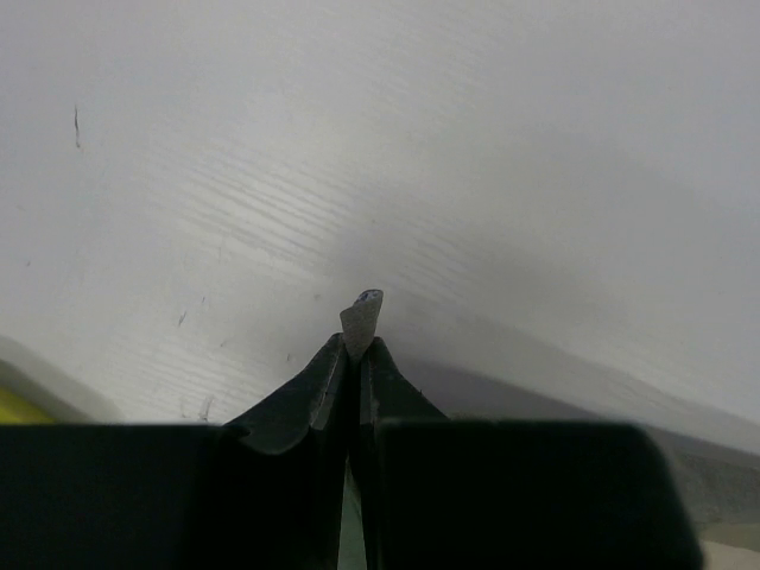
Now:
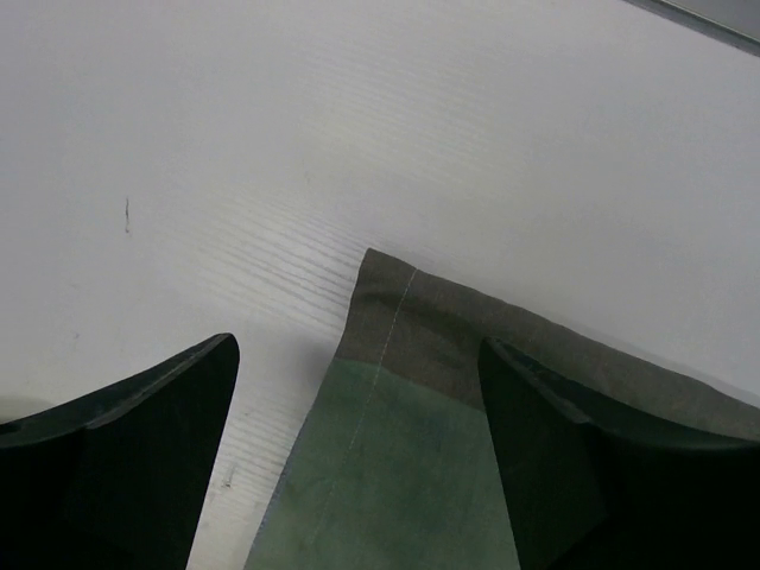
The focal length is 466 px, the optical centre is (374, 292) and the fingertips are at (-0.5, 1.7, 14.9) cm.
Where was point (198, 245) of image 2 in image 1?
[161, 162]
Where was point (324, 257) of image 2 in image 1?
[304, 177]
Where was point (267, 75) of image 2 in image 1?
out of view
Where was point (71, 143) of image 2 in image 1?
out of view
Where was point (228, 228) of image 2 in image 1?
[195, 144]
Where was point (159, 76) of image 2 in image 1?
out of view
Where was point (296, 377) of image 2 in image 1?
[278, 304]
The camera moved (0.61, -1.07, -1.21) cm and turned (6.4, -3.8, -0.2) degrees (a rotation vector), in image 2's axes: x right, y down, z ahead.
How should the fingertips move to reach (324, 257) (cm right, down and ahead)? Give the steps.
Match in image 1: (304, 177)
Lens distortion: small
With the camera's turn undone = (304, 177) rotated by (-6.4, 3.8, 0.2) degrees = (337, 231)
Disparity in y = 231 - 257 = -26 px
Pixels from centre = 231 - 292 = -61 px
Depth = (focal length * move down - pixels from centre * move ahead) / disparity = (466 * (-1.07) - (-61) * (-1.21)) / (-26) = (-498.62 - 73.81) / (-26) = -572.43 / (-26) = 22.0 cm
Right of the camera = (x - centre x) * depth / focal length = (324 - 374) * 22.0 / 466 = -2.4 cm
Down from the camera = (y - centre y) * depth / focal length = (257 - 292) * 22.0 / 466 = -1.7 cm
From the fingertips = (right, down, depth) - fingertips = (-2.4, -1.7, 22.0) - (-0.5, 1.7, 14.9) = (-1.9, -3.4, 7.1) cm
Between the fingers? no
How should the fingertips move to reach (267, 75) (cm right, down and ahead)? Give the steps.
Match in image 1: out of view, so can't triangulate
Estimated depth ≈ 21.7 cm
Right of the camera = (x - centre x) * depth / focal length = (267 - 374) * 21.7 / 466 = -5.0 cm
Down from the camera = (y - centre y) * depth / focal length = (75 - 292) * 21.7 / 466 = -10.1 cm
From the fingertips = (right, down, depth) - fingertips = (-5.0, -10.1, 21.7) - (-0.5, 1.7, 14.9) = (-4.5, -11.8, 6.8) cm
Between the fingers? no
